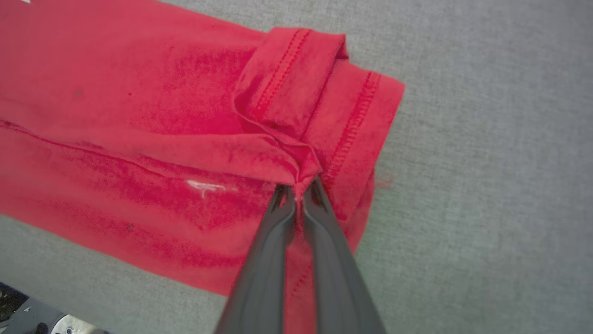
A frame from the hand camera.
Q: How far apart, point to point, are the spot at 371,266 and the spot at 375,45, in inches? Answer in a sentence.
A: The actual distance between the spot at 371,266 and the spot at 375,45 is close to 4.6in.
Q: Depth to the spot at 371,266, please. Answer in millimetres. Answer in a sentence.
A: The spot at 371,266 sits 112mm from the camera.
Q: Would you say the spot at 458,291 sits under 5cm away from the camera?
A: no
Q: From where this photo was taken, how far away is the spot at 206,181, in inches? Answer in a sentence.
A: Along the camera's viewing axis, the spot at 206,181 is 4.4in out.
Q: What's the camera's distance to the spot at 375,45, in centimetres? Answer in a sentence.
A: The distance from the camera to the spot at 375,45 is 12.3cm.
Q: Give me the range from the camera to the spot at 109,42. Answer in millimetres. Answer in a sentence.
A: Seen from the camera, the spot at 109,42 lies at a depth of 124mm.
